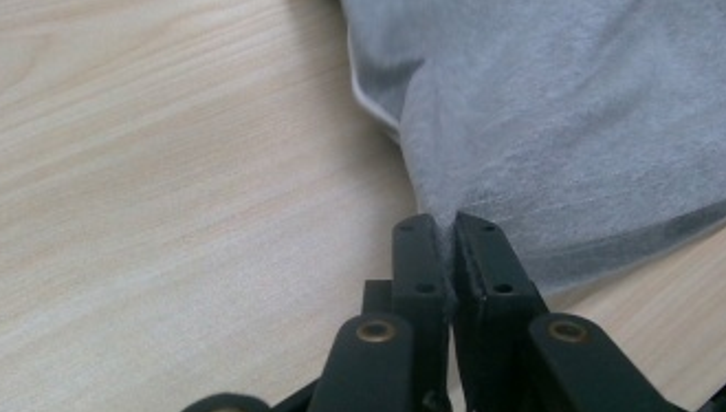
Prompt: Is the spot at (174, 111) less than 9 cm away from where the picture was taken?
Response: Nope.

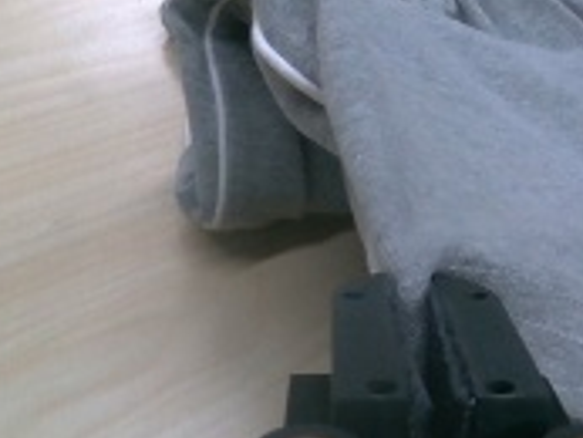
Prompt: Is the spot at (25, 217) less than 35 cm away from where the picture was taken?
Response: Yep.

